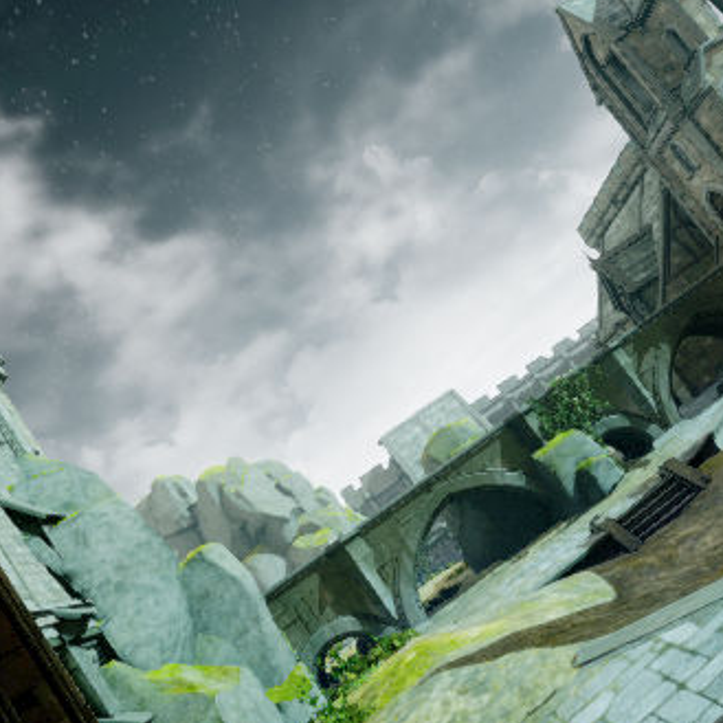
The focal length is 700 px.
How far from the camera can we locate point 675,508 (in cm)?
1958

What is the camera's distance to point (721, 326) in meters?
34.1

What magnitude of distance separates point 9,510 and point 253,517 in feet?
146

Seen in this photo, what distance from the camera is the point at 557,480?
91.6 ft

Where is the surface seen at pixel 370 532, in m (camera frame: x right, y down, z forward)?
(0.57, 7.17, 29.49)

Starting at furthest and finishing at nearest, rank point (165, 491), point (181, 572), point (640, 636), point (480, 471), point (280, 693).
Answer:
point (165, 491)
point (480, 471)
point (181, 572)
point (280, 693)
point (640, 636)

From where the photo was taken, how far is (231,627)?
62.0ft

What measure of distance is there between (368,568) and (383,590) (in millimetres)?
1091

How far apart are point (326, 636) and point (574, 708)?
20.4 meters

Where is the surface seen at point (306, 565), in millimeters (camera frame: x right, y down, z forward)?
(-2002, 8338, 29175)

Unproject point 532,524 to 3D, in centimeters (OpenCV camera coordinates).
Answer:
(764, 715, 2984)

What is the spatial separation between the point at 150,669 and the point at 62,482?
562 cm

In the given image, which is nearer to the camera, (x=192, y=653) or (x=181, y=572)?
(x=192, y=653)

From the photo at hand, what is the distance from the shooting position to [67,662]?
15.3 m

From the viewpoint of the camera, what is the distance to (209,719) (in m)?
15.3

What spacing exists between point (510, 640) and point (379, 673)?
451cm

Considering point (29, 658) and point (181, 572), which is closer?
point (29, 658)

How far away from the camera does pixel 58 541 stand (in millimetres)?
17954

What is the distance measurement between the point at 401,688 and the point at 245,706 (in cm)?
379

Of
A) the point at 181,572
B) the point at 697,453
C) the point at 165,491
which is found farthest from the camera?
the point at 165,491

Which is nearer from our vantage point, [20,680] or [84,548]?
[20,680]

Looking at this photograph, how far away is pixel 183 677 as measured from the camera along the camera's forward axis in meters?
16.3

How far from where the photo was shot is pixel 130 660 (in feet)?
55.9
